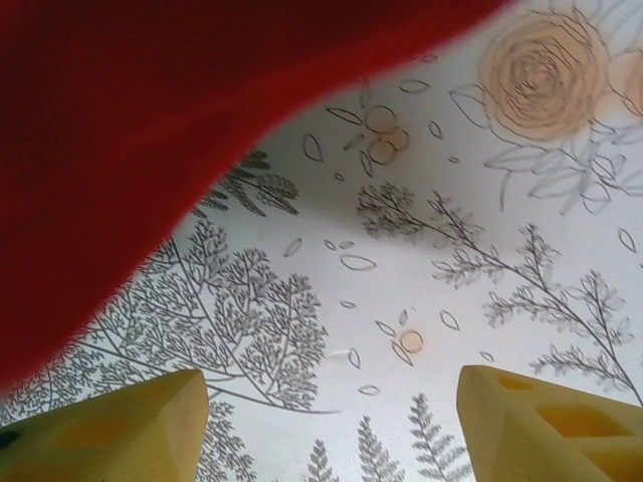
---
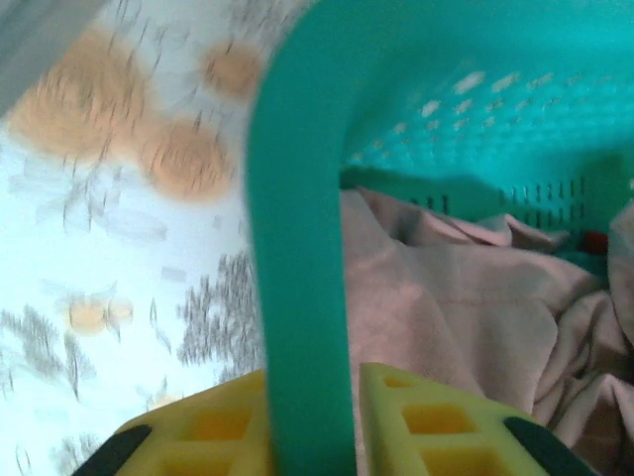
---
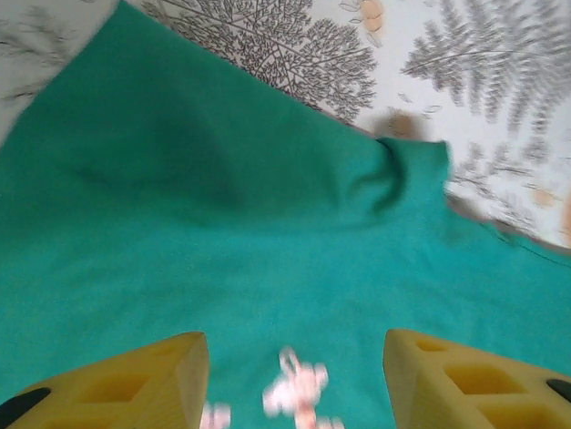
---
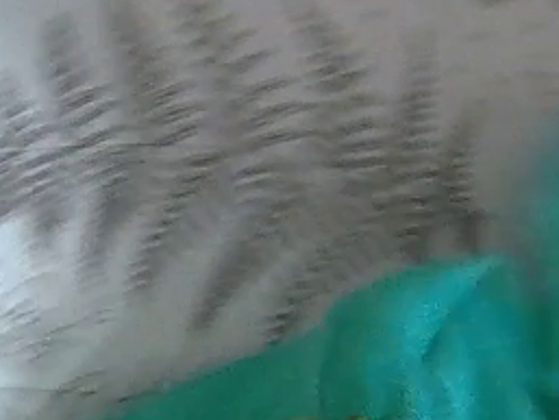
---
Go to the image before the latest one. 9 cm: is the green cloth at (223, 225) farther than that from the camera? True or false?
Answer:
true
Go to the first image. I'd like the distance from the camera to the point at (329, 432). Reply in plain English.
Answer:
Approximately 13.2 cm.
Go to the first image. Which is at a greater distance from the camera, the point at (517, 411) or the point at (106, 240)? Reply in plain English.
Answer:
I think the point at (106, 240).
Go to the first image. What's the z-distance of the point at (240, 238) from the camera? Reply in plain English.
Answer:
The depth is 12.5 cm.
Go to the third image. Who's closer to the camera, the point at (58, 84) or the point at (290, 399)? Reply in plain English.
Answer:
The point at (58, 84) is nearer the lens.
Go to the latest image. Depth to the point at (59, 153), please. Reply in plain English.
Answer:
21.3 cm.
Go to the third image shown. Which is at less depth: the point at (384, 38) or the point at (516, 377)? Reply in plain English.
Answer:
The point at (516, 377) sits closer.
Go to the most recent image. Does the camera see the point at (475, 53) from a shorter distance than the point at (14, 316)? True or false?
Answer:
false
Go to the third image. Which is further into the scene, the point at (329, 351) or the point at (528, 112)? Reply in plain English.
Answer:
It would be the point at (528, 112).
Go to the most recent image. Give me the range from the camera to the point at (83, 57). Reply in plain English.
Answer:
Roughly 21.7 cm from the viewpoint.
